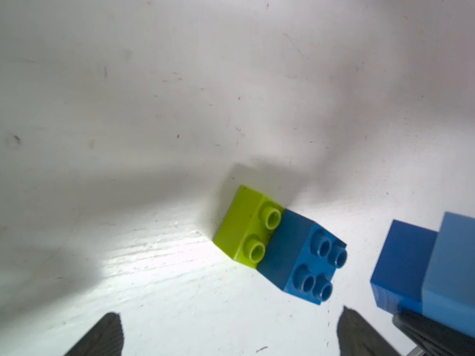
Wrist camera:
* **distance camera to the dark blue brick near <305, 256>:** 0.123 m
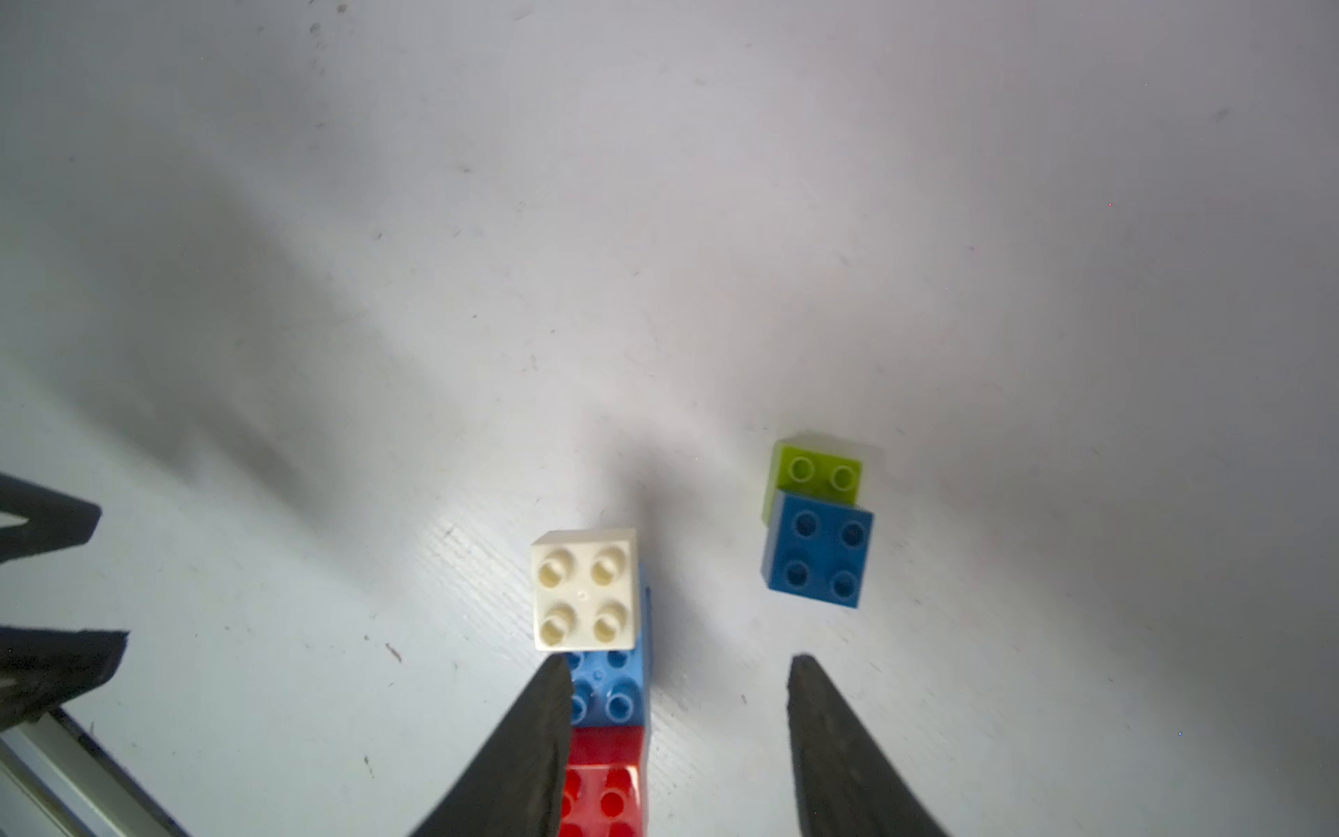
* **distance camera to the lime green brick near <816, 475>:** 0.181 m
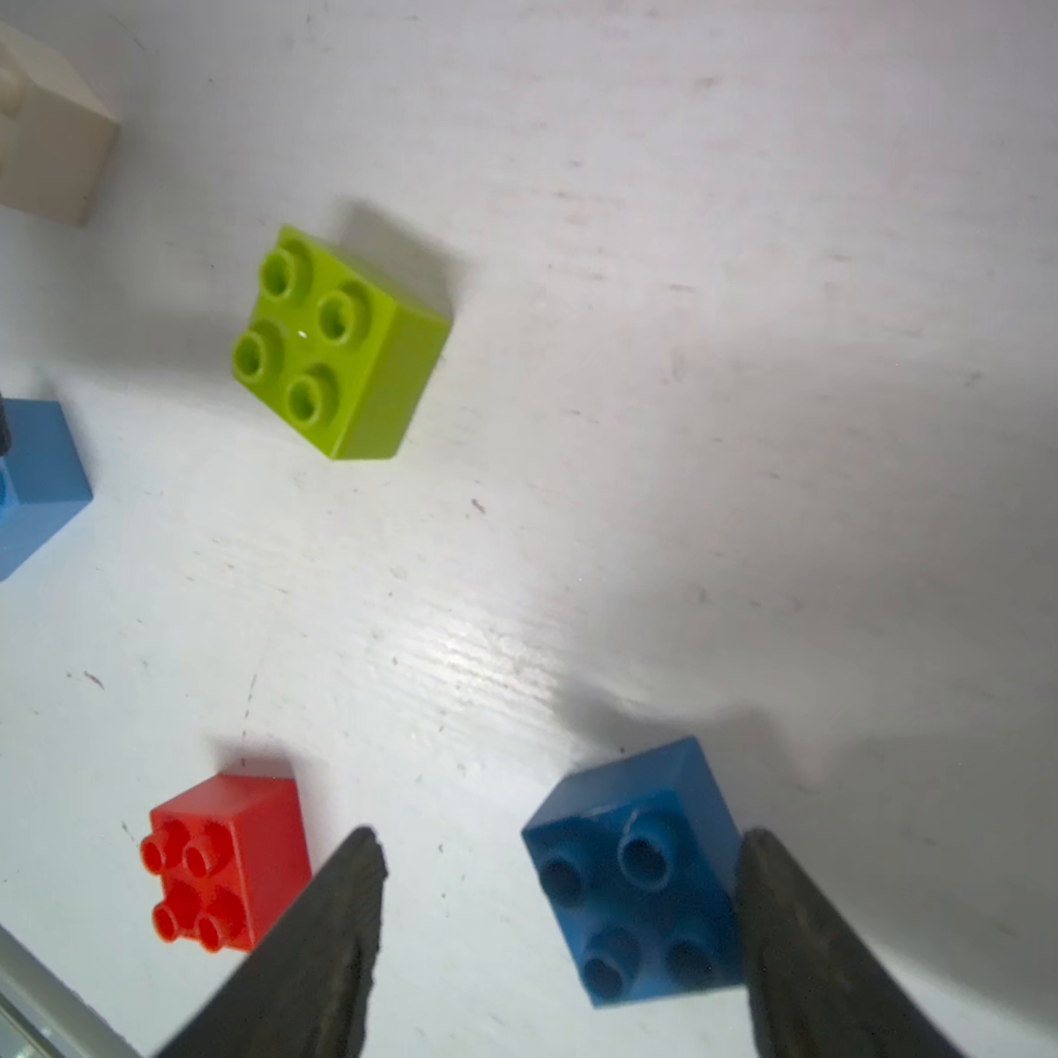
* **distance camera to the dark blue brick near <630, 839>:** 0.096 m
